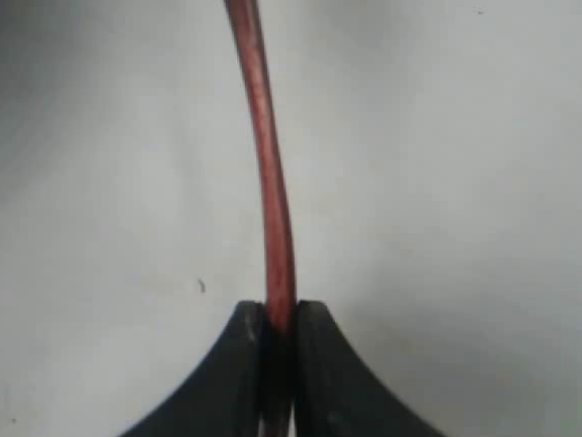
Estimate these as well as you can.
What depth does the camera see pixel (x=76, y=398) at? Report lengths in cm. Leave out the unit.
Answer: 15.2
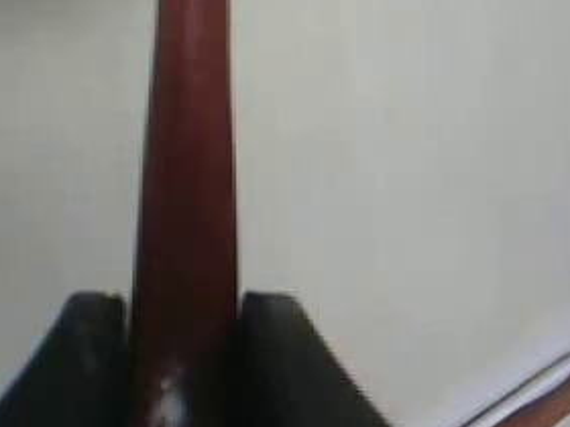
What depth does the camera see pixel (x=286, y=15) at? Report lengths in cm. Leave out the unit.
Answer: 27.1
